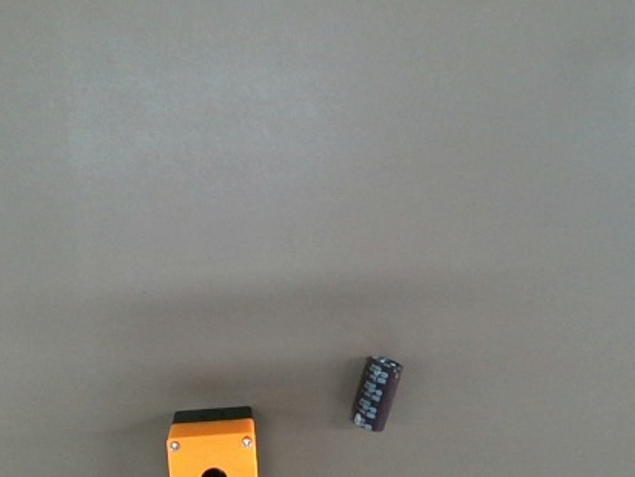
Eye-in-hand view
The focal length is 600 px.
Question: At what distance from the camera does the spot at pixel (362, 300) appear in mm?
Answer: About 538mm.

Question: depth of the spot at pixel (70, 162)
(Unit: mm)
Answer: About 492mm.

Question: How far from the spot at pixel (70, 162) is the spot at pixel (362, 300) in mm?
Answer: About 279mm.

